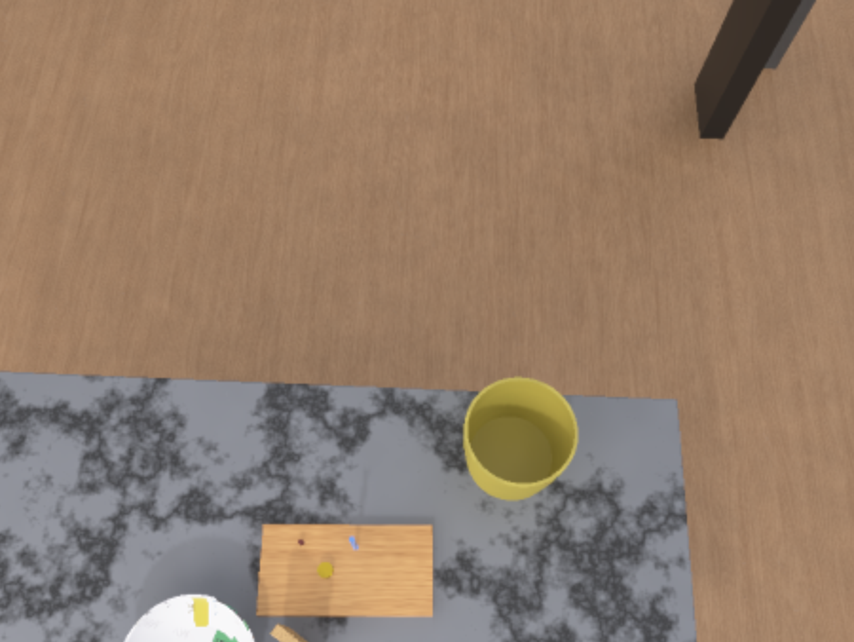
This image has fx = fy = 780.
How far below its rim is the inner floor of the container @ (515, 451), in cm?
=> 11.5
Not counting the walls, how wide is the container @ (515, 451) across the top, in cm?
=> 12.6
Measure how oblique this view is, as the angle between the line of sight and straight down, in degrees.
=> 25
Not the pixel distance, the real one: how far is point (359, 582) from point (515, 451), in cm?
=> 26.0
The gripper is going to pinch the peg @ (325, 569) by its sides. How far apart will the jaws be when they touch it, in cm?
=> 1.9
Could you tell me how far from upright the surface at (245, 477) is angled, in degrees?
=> 90
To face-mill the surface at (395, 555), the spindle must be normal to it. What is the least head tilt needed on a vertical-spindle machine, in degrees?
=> 0
